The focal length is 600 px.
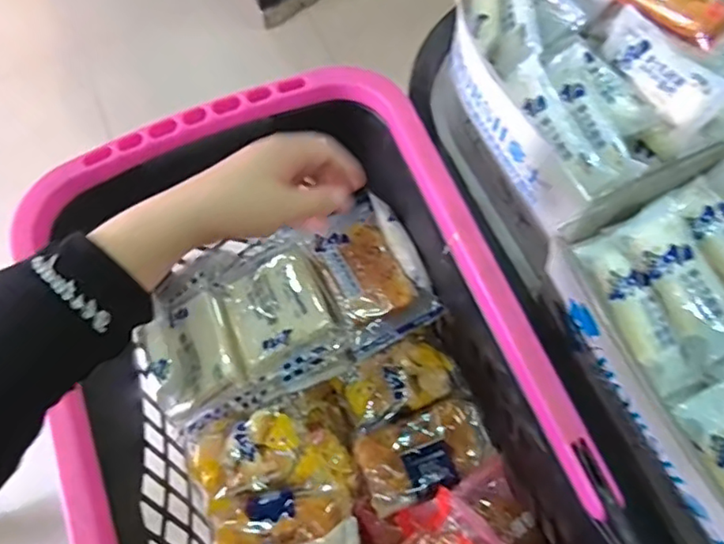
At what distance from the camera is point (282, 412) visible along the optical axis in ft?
2.066

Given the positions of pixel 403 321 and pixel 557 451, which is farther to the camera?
pixel 403 321

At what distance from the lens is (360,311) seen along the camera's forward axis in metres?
0.604

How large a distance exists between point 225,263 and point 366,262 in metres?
0.216

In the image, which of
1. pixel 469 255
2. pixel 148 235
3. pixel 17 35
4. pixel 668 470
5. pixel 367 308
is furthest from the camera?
pixel 17 35

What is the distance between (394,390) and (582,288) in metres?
0.239

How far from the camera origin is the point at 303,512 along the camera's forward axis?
1.912 feet

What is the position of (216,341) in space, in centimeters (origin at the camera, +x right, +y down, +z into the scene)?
(-15.0, 7.2, 61.5)

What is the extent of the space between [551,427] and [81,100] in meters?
1.855

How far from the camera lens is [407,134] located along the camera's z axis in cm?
54.9

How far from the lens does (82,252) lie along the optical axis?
33.3 cm

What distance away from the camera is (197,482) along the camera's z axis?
2.012 ft

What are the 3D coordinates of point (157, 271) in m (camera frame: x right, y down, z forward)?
(-0.124, 0.000, 0.361)

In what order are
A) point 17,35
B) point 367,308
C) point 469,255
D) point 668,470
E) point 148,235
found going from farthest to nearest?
point 17,35, point 367,308, point 469,255, point 668,470, point 148,235

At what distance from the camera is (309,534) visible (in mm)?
575

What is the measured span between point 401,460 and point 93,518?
0.941ft

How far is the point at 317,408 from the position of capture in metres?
0.671

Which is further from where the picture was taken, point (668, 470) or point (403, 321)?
point (403, 321)

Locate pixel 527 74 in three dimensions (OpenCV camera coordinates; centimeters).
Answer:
(13.4, -15.9, 48.2)

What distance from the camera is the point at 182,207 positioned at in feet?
1.154

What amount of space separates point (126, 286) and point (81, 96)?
176.0cm

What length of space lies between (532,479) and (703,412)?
18.0cm
